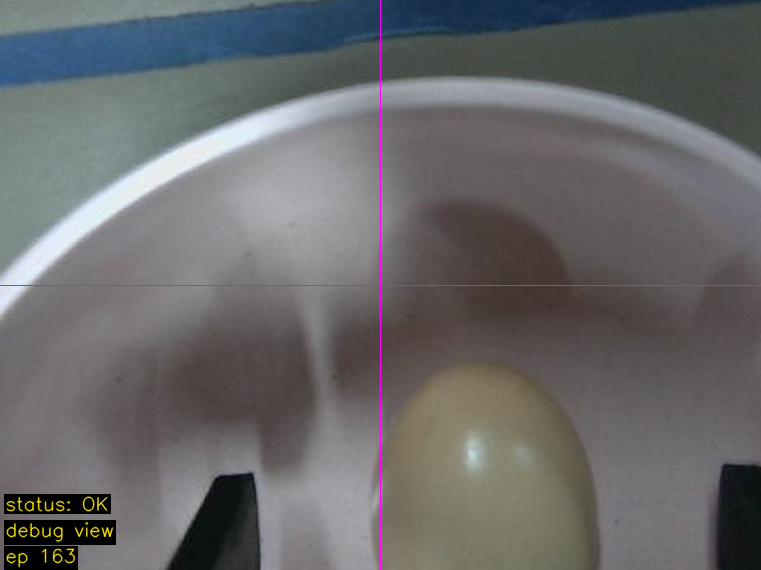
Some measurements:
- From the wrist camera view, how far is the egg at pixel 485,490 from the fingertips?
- 0.7 inches
